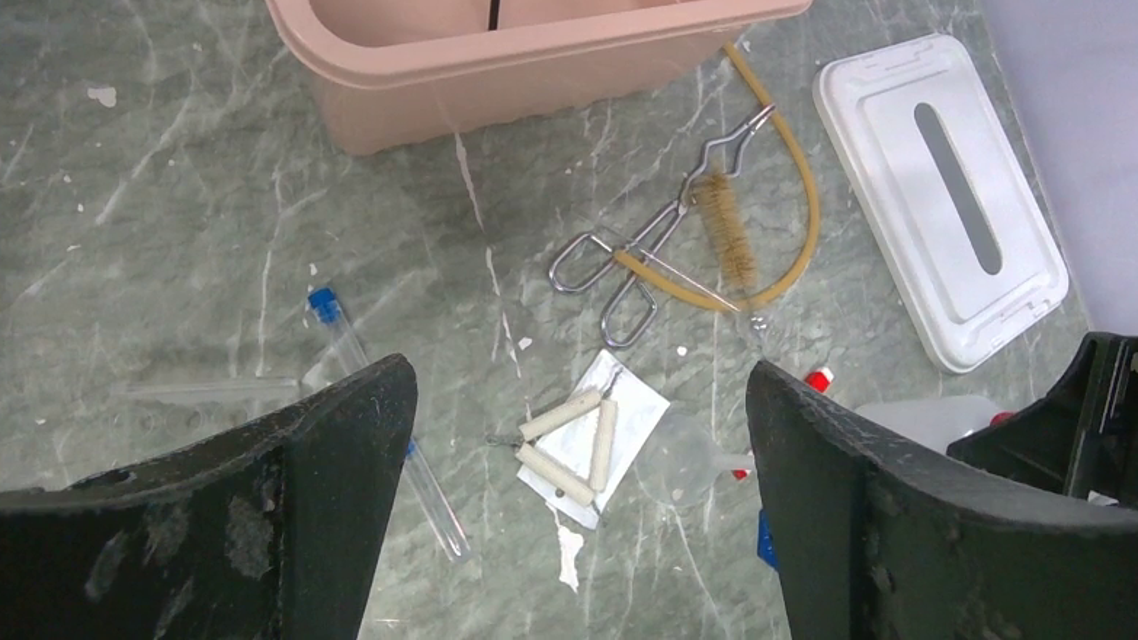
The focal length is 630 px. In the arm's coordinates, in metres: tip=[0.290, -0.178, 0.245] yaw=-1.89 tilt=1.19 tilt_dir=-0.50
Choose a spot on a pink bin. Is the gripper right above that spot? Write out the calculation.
Pink bin: at (595, 44)
Where the gripper would land: (419, 421)
Error right in the picture ≈ 0.041 m
Error up in the picture ≈ 0.161 m
Picture right, in the arm's axes = (cos(yaw), sin(yaw)) = (cos(-1.89), sin(-1.89)) = (-0.314, -0.949)
Picture up, in the arm's axes = (-sin(yaw), cos(yaw)) = (0.949, -0.314)
Move = error right × picture right + error up × picture up = 0.041 × (-0.314, -0.949) + 0.161 × (0.949, -0.314) = (0.140, -0.089) m
Target = tip + move = (0.290, -0.178) + (0.140, -0.089) = (0.430, -0.267) m
Distance to move = √(0.140² + (-0.089)²) = 0.166 m
Lined up (within 0.02 m)? 0.166 ≥ 0.02, so no
